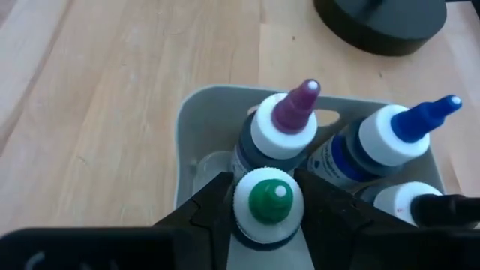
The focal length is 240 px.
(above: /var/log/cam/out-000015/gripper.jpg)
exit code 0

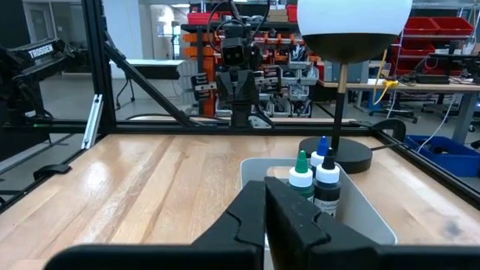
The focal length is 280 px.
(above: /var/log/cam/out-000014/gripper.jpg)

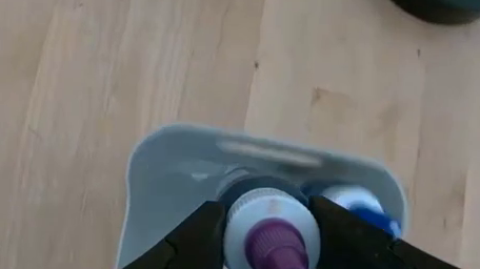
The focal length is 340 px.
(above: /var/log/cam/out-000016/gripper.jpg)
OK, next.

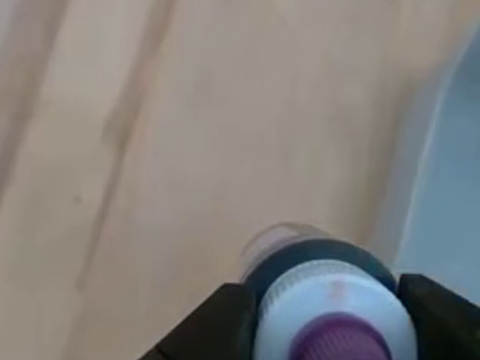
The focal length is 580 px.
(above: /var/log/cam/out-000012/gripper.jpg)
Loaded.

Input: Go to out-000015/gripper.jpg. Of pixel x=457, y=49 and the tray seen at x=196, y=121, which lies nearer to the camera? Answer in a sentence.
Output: Pretty sure it's the tray seen at x=196, y=121.
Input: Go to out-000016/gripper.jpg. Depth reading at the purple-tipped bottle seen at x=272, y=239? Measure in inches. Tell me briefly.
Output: Around 3.2 inches.
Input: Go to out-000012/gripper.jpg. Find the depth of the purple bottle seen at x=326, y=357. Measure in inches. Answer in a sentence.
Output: The camera is 3.2 inches from the purple bottle seen at x=326, y=357.
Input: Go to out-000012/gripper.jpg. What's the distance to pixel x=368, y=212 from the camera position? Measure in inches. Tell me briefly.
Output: Close to 11.5 inches.
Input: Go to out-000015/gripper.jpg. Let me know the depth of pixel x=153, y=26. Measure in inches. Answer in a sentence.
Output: It's about 8.7 inches away.
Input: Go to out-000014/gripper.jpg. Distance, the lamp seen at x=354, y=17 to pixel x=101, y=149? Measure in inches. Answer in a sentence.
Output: The distance is about 22.9 inches.
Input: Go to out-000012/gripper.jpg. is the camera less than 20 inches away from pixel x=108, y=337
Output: Yes
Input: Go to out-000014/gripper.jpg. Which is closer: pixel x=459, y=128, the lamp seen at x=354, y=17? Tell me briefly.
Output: The lamp seen at x=354, y=17.
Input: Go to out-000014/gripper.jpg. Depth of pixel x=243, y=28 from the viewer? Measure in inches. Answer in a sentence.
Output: I'd say 23.5 inches.
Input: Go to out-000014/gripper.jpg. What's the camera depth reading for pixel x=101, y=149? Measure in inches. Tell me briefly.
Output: Estimated at 25.0 inches.
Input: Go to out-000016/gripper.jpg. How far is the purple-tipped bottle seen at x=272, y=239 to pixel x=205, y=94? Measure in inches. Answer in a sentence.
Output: I'd say 6.5 inches.
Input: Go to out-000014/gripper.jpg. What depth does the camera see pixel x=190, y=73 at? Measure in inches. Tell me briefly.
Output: Close to 105.6 inches.
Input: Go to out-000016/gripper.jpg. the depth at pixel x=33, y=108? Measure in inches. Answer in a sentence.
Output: It's about 8.3 inches away.
